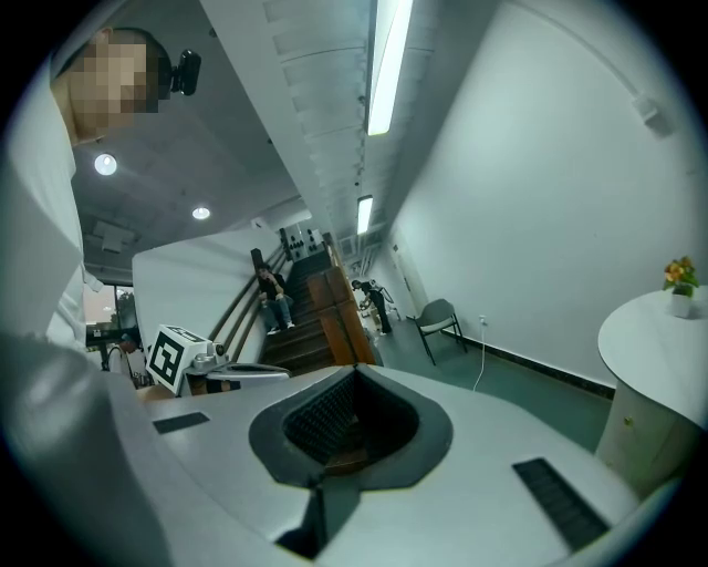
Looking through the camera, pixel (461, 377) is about 136 cm away.
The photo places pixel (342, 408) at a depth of 9 cm.
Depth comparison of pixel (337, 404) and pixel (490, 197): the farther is pixel (490, 197).
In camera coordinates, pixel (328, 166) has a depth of 172 cm.
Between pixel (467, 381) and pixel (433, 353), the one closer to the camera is pixel (467, 381).
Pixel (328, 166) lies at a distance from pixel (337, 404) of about 219 cm.
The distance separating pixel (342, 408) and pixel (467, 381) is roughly 181 cm.
